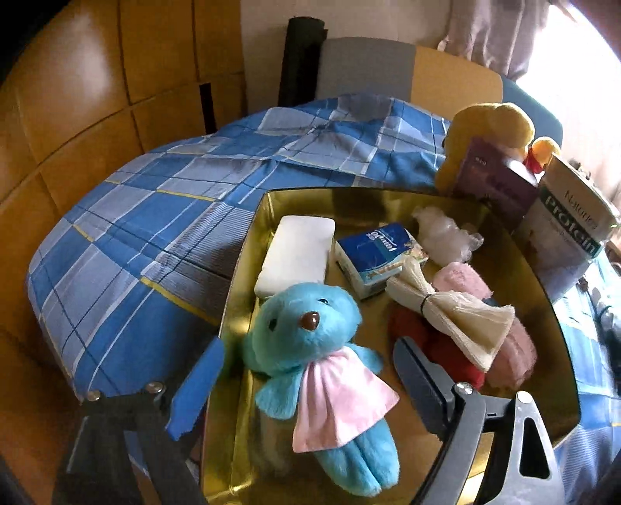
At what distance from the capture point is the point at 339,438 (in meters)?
0.108

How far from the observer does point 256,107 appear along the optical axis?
110.1cm

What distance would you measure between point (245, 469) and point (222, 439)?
34 millimetres

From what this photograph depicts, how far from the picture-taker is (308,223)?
9.42 inches

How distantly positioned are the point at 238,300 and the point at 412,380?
12.7 cm

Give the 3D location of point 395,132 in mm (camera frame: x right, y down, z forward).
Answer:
(199, -318, 454)

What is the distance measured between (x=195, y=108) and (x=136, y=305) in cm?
99.9

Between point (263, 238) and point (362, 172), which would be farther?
point (362, 172)

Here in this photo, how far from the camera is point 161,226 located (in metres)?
0.288

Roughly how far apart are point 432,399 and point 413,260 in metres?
0.121

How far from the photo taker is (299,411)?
0.118 m

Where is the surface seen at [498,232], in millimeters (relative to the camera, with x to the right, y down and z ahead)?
(221, -45, 211)

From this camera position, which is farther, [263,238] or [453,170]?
[453,170]

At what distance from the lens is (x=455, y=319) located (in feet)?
0.442

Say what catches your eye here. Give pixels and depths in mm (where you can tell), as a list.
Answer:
- wooden wall (78,116)
- protein can (571,229)
- gold tray (248,248): 192 mm
- pink bib (321,368): 130 mm
- blue tissue pack (378,253): 200 mm
- cream bow (454,315): 135 mm

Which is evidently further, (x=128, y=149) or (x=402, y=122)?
(x=128, y=149)

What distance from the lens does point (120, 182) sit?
41.3 cm

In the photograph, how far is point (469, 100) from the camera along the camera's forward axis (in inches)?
22.25
